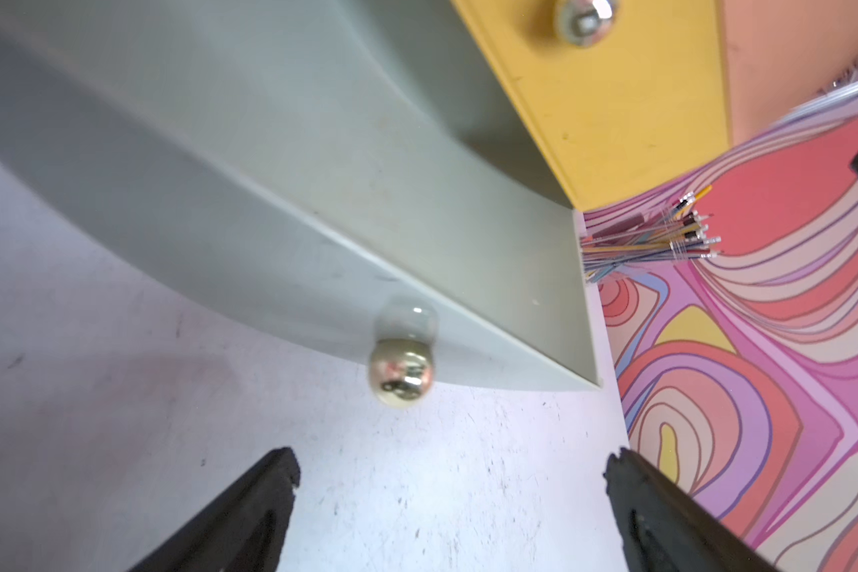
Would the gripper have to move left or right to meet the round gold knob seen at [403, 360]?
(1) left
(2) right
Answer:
(1) left
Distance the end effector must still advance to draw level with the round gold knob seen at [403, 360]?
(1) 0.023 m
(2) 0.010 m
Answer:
(1) 0.023 m
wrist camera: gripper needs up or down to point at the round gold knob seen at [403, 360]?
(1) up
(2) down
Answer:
(1) up
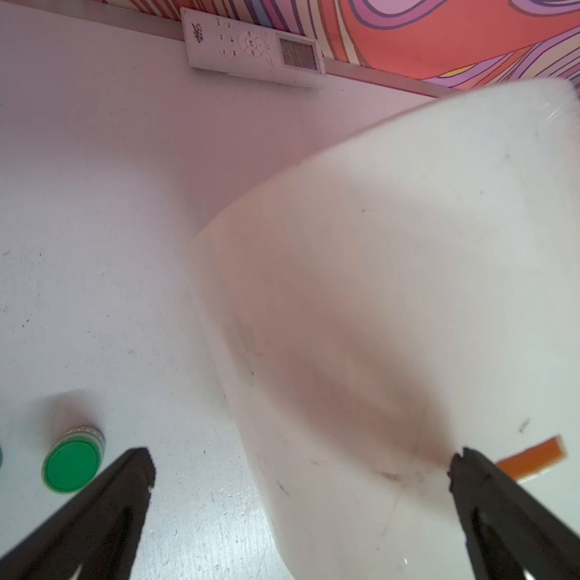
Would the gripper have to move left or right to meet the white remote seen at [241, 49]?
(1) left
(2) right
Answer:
(1) left
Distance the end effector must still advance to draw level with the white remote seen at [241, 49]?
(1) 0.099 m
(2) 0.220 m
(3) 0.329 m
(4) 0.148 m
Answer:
(3) 0.329 m
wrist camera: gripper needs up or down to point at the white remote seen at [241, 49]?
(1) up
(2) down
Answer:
(1) up
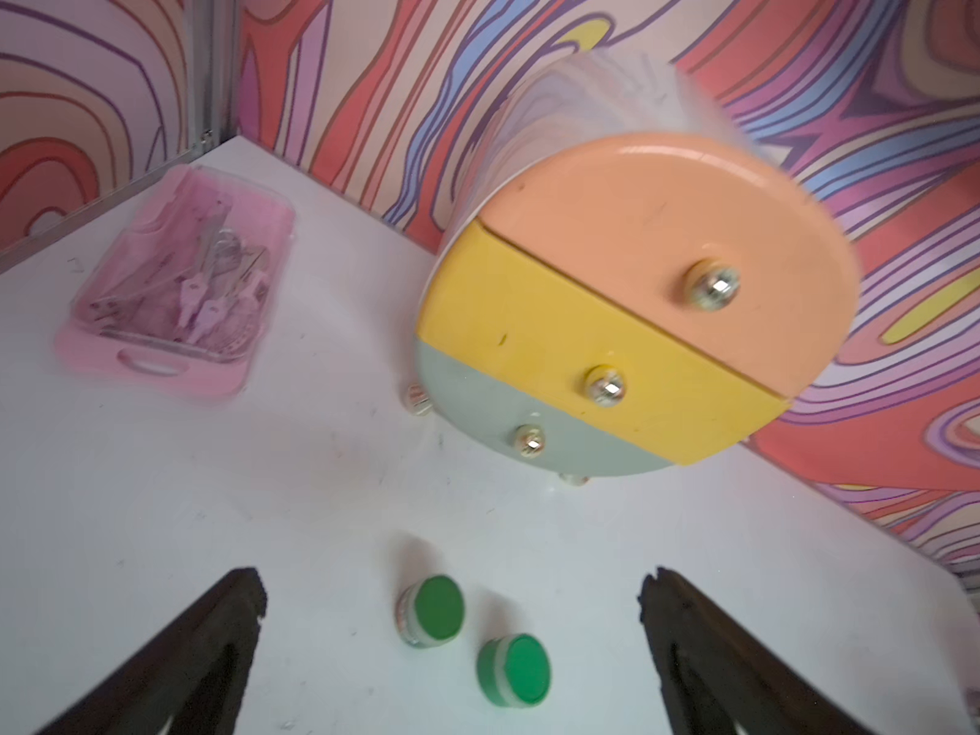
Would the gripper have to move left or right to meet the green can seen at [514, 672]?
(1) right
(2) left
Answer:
(1) right
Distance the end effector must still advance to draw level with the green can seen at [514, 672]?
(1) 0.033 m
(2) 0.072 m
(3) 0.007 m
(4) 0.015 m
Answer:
(2) 0.072 m
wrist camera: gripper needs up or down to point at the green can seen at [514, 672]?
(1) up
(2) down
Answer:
(2) down
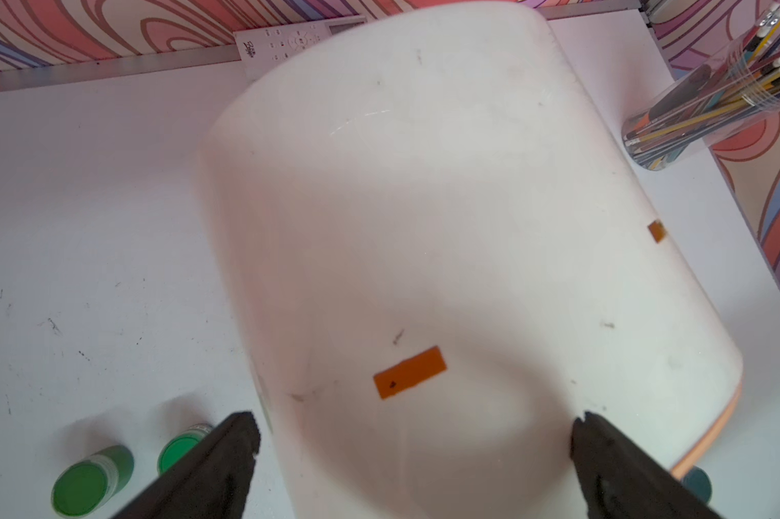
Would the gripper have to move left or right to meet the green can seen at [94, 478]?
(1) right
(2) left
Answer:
(2) left
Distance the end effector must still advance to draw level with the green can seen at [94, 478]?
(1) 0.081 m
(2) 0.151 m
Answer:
(1) 0.081 m
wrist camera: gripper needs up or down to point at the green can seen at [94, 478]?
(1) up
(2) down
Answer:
(2) down
